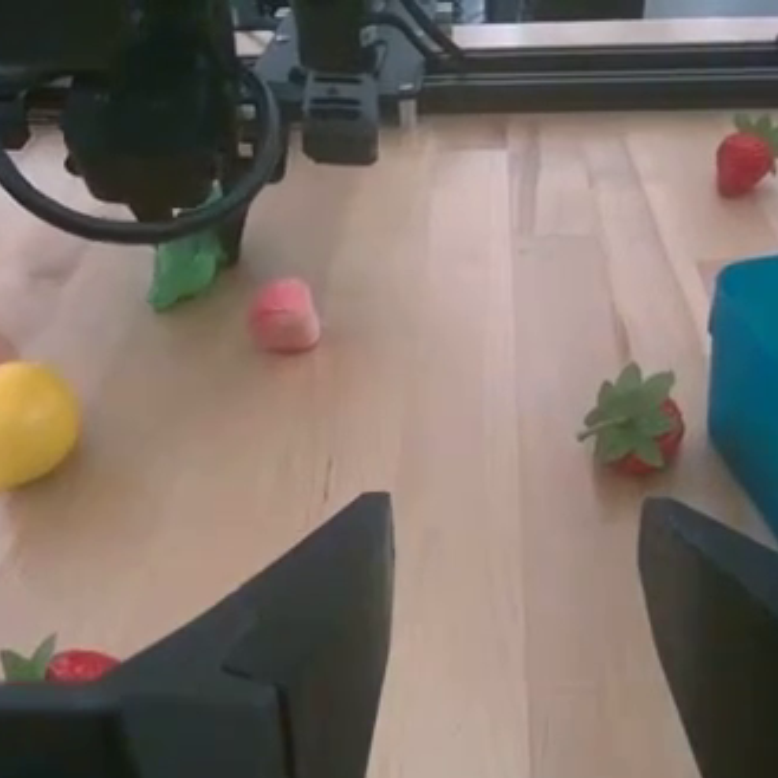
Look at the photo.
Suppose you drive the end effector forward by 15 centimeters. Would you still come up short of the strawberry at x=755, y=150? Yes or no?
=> yes
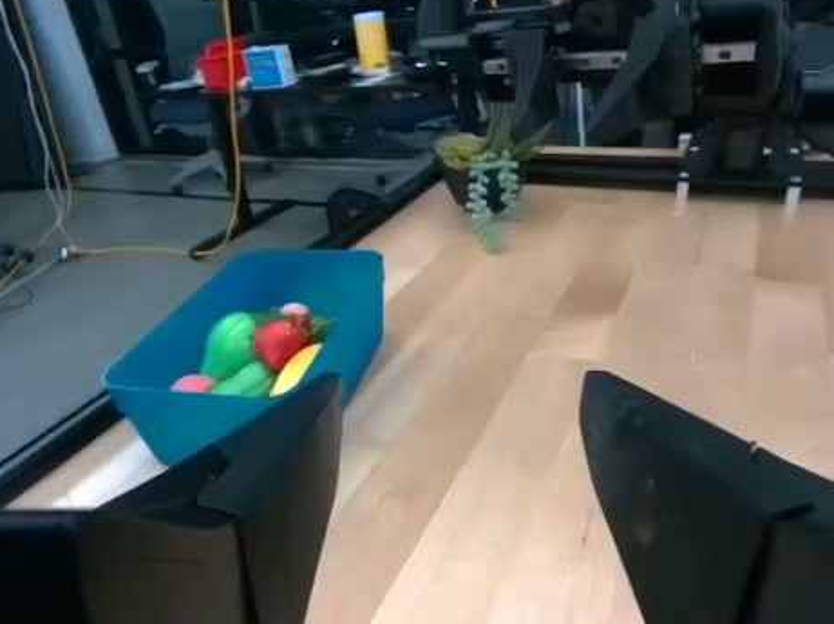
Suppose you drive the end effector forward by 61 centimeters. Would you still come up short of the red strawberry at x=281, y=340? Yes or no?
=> no
